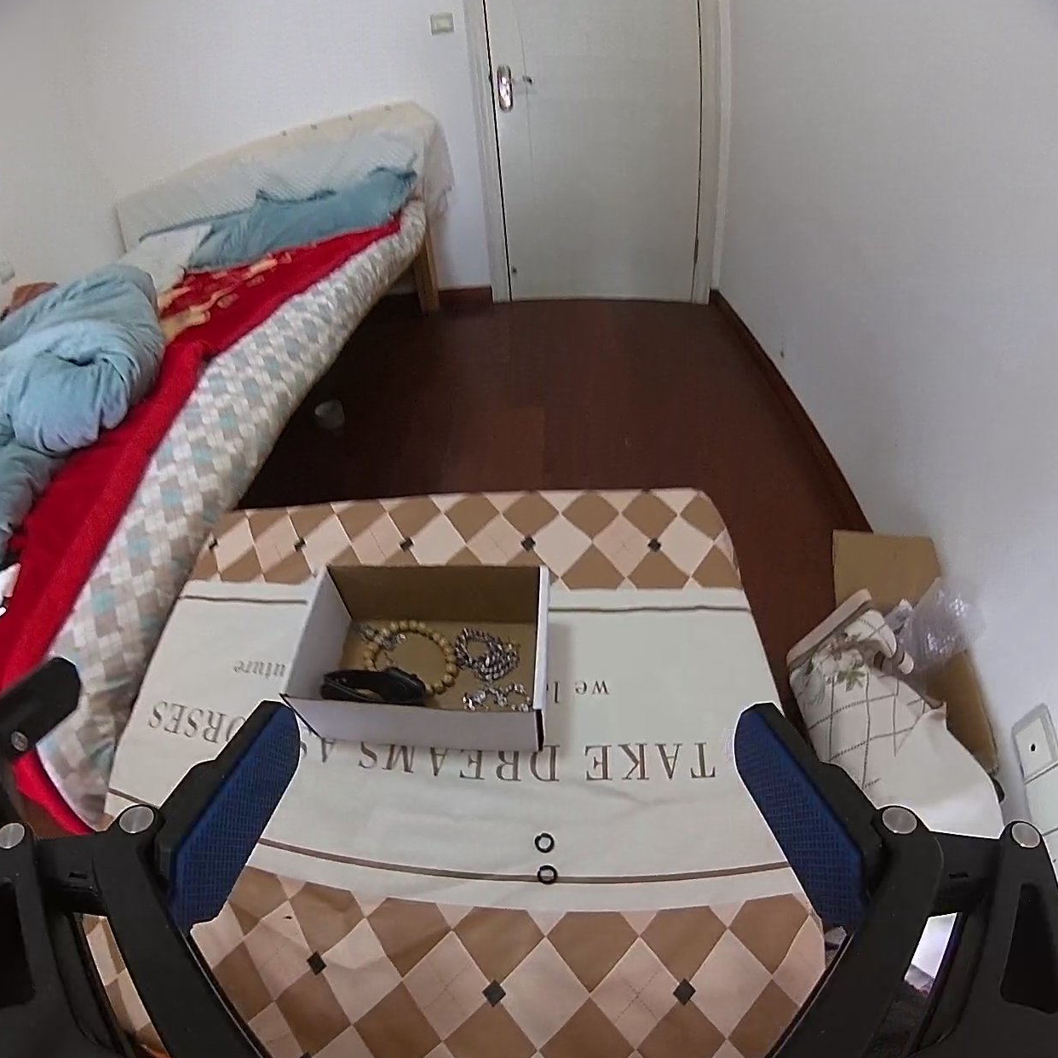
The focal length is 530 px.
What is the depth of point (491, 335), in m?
1.854
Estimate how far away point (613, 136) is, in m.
1.504
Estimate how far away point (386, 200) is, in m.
1.456
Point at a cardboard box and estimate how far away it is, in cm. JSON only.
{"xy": [503, 601], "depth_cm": 42.4}
